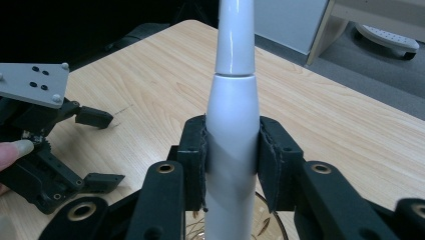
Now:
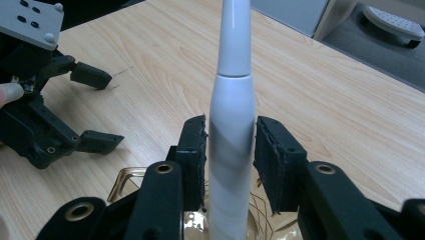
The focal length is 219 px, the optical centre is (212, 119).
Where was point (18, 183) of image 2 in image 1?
[26, 226]
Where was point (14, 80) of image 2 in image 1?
[25, 134]
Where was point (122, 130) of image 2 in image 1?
[124, 167]
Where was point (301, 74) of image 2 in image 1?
[291, 103]
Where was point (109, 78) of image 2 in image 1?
[111, 118]
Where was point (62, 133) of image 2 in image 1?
[67, 178]
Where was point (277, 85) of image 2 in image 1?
[269, 115]
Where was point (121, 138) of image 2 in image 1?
[122, 177]
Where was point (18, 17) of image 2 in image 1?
[30, 83]
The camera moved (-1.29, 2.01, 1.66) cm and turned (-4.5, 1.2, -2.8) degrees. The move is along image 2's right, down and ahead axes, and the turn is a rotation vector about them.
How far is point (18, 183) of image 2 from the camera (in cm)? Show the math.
Same point in image 1: (26, 226)
Lens distortion: small
Corrected for the turn = (26, 226) rotated by (4.5, -1.2, 2.8) degrees = (20, 198)
Parallax in y = 198 − 183 = 15 px
Pixels from centre = 198 − 119 = 79 px
Depth = (focal length × move down − pixels from centre × move ahead) ÷ parallax = (219 × 2.01 − 79 × 1.66) ÷ 15 = (440.19 − 131.14) ÷ 15 = 309.05 ÷ 15 = 20.6 cm
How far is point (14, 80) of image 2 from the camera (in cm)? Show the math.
Same point in image 1: (25, 134)
Lens distortion: small
Corrected for the turn = (25, 134) rotated by (4.5, -1.2, 2.8) degrees = (17, 107)
Parallax in y = 107 − 80 = 27 px
Pixels from centre = 107 − 119 = -12 px
Depth = (focal length × move down − pixels from centre × move ahead) ÷ parallax = (219 × 2.01 − (-12) × 1.66) ÷ 27 = (440.19 − (-19.92)) ÷ 27 = 460.11 ÷ 27 = 17.0 cm
